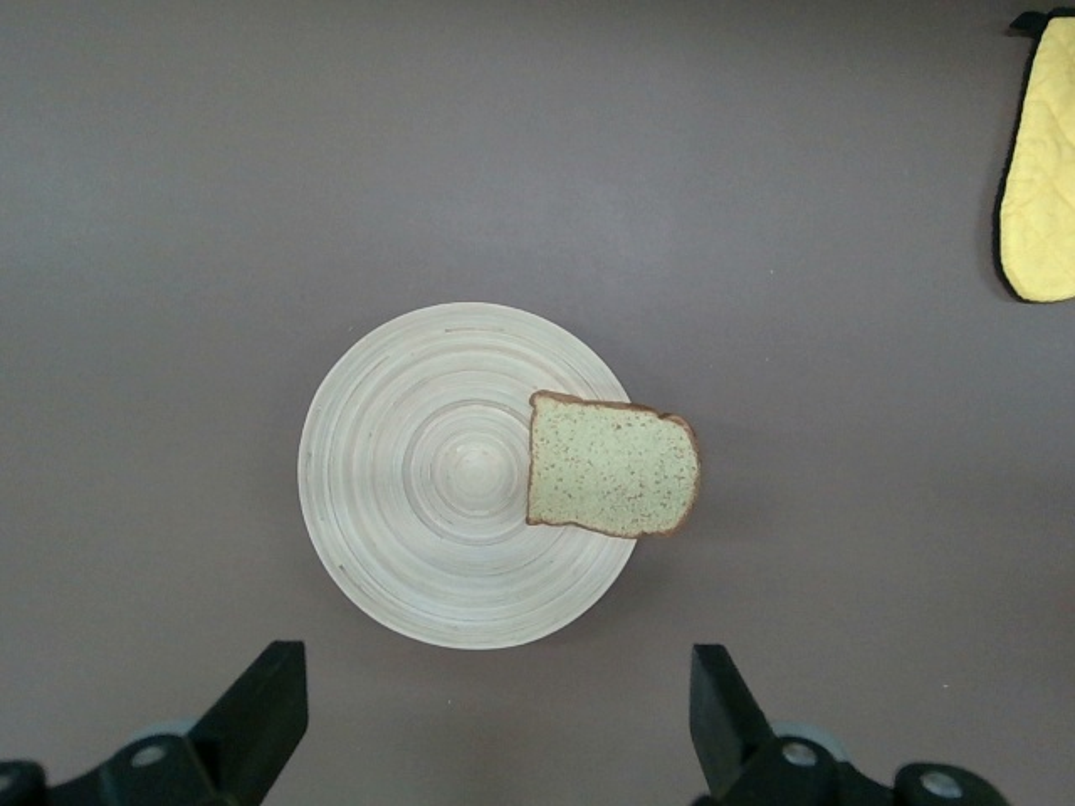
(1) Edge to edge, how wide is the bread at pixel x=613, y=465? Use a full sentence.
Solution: The span of the bread at pixel x=613, y=465 from edge to edge is 14.0 cm.
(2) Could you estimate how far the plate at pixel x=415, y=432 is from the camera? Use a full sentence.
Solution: The photo places the plate at pixel x=415, y=432 at a depth of 57.5 cm.
